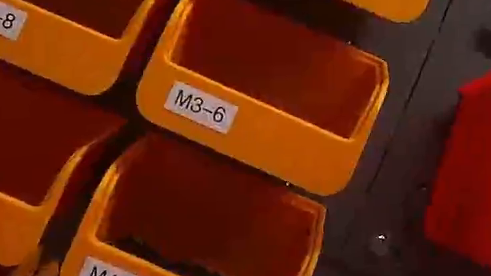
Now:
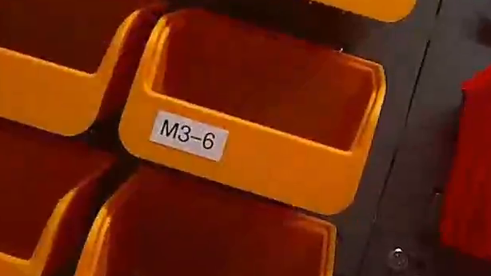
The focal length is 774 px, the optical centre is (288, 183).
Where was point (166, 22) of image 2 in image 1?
out of view
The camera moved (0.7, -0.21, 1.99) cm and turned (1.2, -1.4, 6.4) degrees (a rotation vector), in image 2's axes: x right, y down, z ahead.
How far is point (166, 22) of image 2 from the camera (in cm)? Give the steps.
Same point in image 1: out of view, so can't triangulate
Estimated depth: about 30.0 cm
